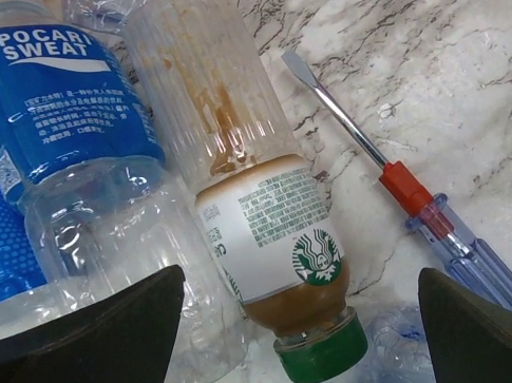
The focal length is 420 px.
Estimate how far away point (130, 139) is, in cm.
17.5
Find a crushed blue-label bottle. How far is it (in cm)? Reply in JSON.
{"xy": [58, 106], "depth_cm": 16.2}
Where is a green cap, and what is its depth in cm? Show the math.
Location: (319, 361)
Edges: (284, 368), (363, 332)
Size in the image = sqrt((363 - 284)**2 + (368 - 332)**2) = 87 px
True size ~ 3.8 cm
Distance from the camera = focal length * true size / size in the image = 420 * 3.8 / 87 = 18.3 cm
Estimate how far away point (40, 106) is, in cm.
16.0
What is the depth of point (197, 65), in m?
0.162
